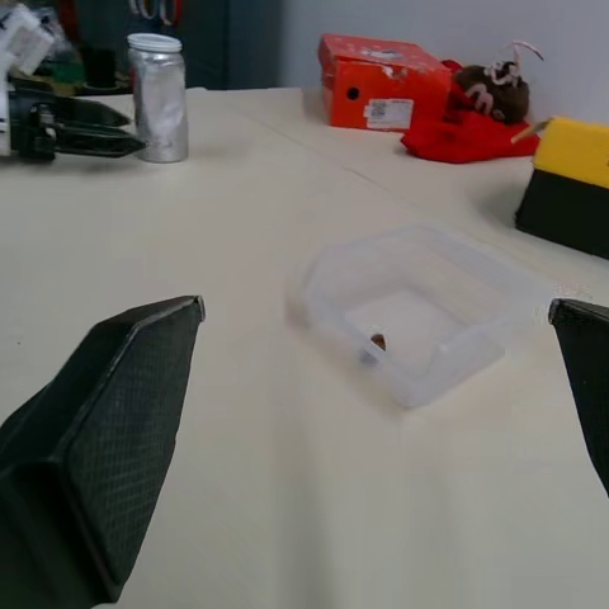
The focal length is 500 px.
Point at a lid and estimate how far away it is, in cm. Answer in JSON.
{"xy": [152, 43], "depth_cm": 44.3}
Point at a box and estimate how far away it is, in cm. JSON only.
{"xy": [381, 83], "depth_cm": 67.1}
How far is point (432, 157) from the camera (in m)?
0.633
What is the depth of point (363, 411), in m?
0.251
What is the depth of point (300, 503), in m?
0.201
